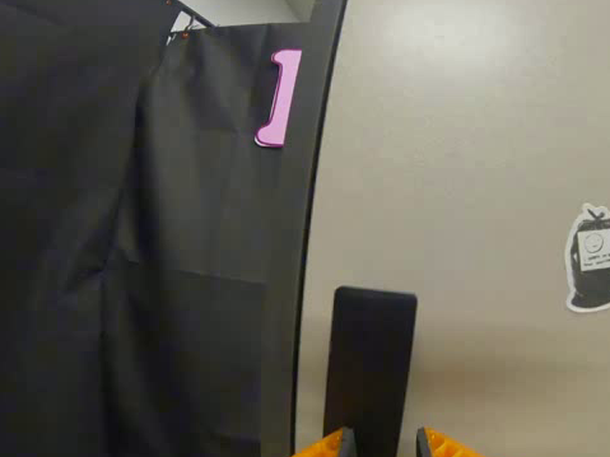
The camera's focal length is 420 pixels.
Where along the depth axis is point 541,354, counting from the camera? [centimeters] Answer: 14.3 cm
Compute the depth of point 549,51 in camera coordinates. [centimeters] Answer: 15.4 cm
Give me the range from the camera to point 270,49. [centimeters] Answer: 107.8 cm
Work out how far point 586,363 is from the camera's viewpoint. [centimeters] Answer: 13.6 cm
Which of point 389,173 and point 176,59 is at the greater distance from the camera? Answer: Point 176,59
What depth does the camera see point 265,98 at? [centimeters] Answer: 103.2 cm
How far is point 549,51 to point 176,59? [centimeters] Answer: 114.4 cm
